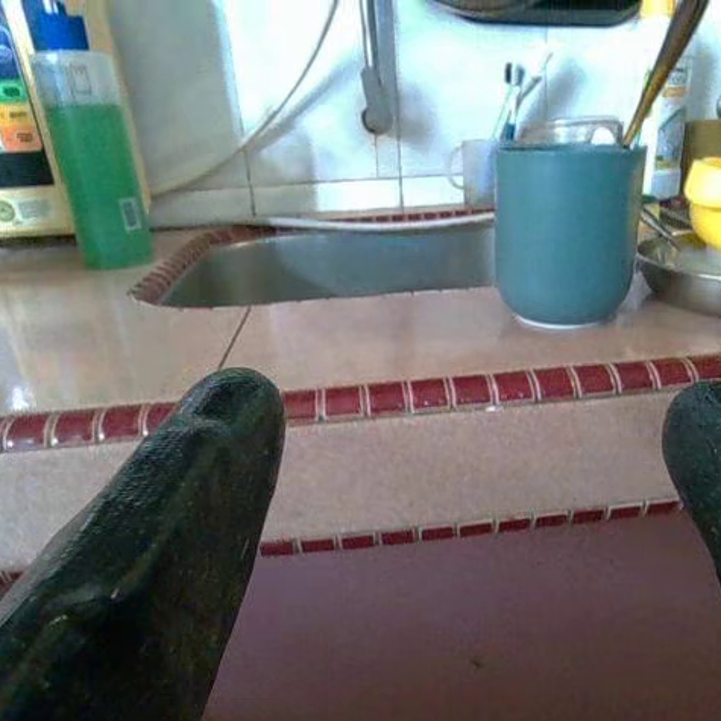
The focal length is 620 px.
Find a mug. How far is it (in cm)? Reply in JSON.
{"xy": [568, 198], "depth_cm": 31.1}
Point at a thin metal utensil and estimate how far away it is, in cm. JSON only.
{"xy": [659, 75], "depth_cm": 28.5}
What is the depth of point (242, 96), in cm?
73.7
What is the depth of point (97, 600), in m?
0.055
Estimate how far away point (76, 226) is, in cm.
53.1
